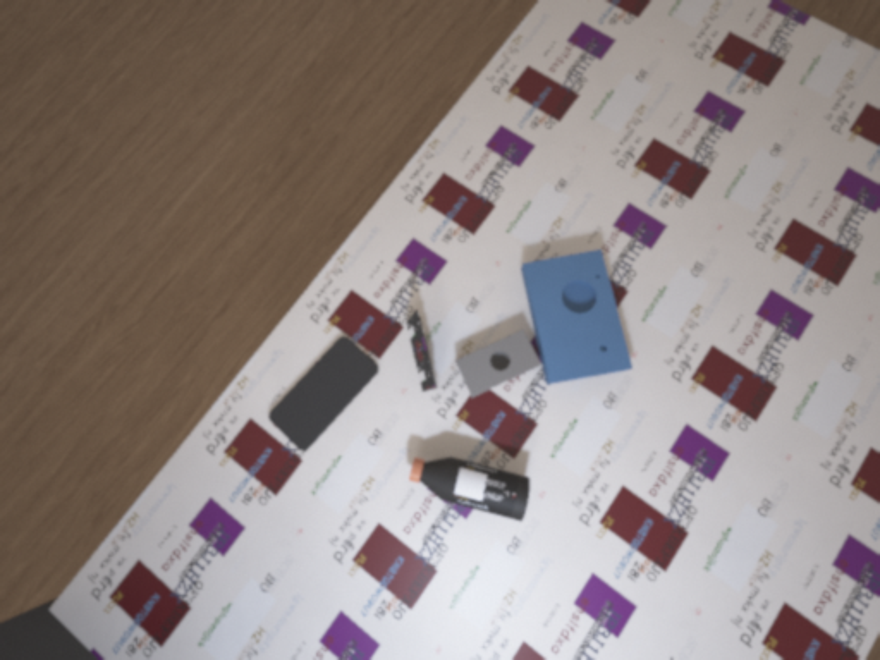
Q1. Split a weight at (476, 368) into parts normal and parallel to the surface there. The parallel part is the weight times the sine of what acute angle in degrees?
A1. 0°

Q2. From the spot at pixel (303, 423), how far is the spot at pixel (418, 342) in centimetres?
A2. 19.0 centimeters

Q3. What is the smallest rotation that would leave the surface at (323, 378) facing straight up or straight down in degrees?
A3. 0°

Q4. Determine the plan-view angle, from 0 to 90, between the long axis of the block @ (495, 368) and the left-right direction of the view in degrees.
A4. 25°

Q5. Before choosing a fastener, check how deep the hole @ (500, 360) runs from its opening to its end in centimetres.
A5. 2.2 centimeters

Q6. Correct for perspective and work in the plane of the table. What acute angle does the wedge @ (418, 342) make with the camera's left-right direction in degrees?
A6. 76°

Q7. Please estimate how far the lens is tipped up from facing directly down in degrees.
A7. 12°

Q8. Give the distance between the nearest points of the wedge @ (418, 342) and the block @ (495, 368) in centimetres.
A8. 3.3 centimeters

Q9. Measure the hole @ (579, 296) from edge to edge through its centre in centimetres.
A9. 4.7 centimeters

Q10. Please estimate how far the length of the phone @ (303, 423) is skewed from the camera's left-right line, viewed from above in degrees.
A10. 48°

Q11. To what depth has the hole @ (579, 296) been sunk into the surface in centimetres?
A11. 1.4 centimeters

